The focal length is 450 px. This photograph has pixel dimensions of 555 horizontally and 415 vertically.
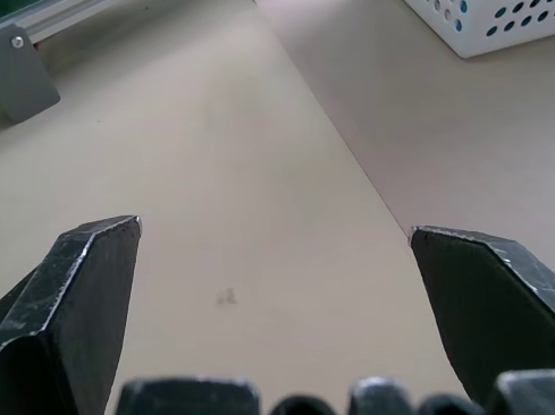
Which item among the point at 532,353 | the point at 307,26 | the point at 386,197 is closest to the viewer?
the point at 532,353

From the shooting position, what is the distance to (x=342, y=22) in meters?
0.40

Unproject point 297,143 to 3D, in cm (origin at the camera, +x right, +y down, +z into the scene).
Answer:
(1.4, -4.4, 31.1)

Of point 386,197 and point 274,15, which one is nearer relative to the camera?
point 386,197

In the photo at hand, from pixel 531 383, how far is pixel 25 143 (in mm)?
341

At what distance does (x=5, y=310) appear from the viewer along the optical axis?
2.31 inches

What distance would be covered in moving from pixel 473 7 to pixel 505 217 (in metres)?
0.16

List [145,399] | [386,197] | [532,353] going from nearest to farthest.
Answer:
[145,399], [532,353], [386,197]

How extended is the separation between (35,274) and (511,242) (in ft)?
0.25

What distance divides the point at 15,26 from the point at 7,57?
0.069ft

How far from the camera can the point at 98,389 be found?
70 millimetres

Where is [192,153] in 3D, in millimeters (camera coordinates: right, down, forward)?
(-58, -37, 304)

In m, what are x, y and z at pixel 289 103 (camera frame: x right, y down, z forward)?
(0.009, -0.078, 0.336)

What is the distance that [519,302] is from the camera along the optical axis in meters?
0.07

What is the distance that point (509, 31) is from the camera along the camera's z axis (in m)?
0.35

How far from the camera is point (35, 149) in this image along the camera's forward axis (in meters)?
0.31

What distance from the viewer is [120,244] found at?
8.9 cm

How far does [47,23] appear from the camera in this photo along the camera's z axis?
303 millimetres

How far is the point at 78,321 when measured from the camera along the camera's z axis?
2.51 inches

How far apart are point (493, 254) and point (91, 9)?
1.117 feet

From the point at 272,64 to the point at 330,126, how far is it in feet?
0.28

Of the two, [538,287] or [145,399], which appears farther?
[538,287]

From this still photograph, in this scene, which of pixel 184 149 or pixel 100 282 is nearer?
pixel 100 282
